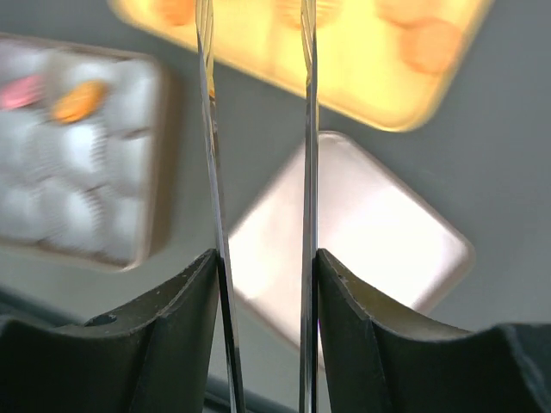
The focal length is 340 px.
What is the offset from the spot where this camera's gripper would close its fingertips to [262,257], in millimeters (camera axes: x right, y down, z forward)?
(-9, 27, 183)

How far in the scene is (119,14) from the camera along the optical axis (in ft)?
1.02

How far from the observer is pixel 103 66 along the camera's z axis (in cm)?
29.8

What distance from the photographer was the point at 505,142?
29.3 centimetres

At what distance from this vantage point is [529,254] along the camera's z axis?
305 millimetres

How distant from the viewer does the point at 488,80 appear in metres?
0.29

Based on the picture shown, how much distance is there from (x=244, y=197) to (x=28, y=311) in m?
0.28

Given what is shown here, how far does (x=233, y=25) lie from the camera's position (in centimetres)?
30.3

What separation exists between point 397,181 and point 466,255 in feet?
0.31

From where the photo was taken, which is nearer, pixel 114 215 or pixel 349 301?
pixel 349 301

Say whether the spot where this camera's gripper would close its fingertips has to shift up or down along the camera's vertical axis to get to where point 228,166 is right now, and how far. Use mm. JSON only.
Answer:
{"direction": "up", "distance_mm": 61}

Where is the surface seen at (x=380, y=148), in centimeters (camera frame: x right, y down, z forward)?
(9.6, -5.5, 30.6)

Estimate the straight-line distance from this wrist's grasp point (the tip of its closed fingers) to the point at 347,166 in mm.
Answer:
186

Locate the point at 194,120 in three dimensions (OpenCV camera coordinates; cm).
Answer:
(-7.8, -8.5, 32.1)

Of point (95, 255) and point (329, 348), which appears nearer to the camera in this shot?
point (329, 348)

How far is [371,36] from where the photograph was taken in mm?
292

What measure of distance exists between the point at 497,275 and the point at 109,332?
0.35 m

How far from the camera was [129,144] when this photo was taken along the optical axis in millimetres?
310

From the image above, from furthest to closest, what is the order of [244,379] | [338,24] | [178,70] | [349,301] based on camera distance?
[244,379] → [178,70] → [338,24] → [349,301]

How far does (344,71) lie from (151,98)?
0.18 m

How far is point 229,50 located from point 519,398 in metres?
0.33

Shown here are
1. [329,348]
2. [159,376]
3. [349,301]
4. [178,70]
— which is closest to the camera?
[159,376]

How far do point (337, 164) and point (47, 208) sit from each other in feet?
0.92

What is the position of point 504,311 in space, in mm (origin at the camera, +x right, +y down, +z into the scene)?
(216, 97, 315)

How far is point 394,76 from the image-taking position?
0.29 meters

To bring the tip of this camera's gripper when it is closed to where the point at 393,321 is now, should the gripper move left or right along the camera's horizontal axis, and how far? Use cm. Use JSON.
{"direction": "right", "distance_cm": 3.0}

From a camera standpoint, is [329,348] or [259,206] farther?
[259,206]
